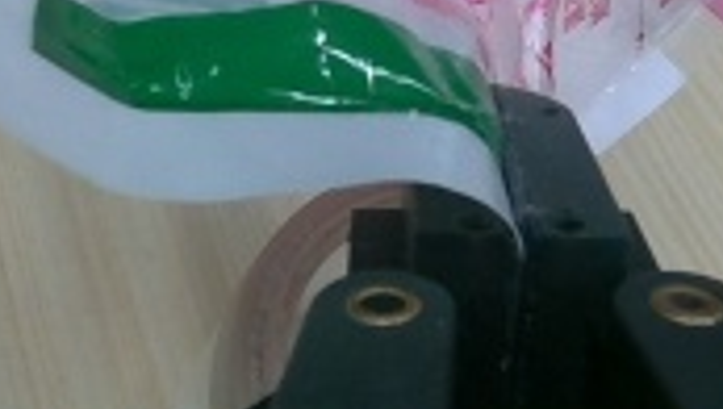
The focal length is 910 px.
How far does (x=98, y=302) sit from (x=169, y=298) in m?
0.018

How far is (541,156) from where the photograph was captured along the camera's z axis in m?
0.101

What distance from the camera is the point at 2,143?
0.823ft

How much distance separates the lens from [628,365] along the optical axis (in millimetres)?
71

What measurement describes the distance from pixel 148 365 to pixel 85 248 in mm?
36

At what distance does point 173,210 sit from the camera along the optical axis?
10.21 inches

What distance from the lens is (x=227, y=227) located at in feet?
0.861

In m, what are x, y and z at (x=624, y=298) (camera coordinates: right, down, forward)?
(0.022, 0.008, 0.075)

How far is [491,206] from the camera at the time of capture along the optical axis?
0.295 feet

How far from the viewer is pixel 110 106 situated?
8.9cm

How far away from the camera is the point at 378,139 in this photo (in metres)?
0.092

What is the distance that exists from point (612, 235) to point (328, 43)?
0.114ft

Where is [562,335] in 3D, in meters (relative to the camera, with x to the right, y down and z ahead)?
(0.018, 0.012, 0.084)

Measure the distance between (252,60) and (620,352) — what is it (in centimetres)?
4.5

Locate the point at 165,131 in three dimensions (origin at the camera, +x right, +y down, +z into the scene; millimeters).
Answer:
(-19, -7, 89)

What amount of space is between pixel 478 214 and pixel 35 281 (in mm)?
178

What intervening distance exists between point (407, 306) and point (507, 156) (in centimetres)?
3.4

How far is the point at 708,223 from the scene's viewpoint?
1.069ft
